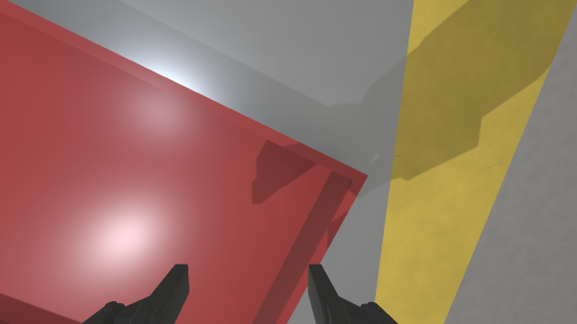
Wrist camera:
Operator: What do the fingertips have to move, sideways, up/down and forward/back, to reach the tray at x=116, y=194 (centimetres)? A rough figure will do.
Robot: left by 11cm, then up by 3cm, then forward by 7cm
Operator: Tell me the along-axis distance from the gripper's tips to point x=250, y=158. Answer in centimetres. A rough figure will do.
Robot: 7cm
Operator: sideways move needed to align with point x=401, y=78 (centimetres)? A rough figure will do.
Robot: right by 12cm
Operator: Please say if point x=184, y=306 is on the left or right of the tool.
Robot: left
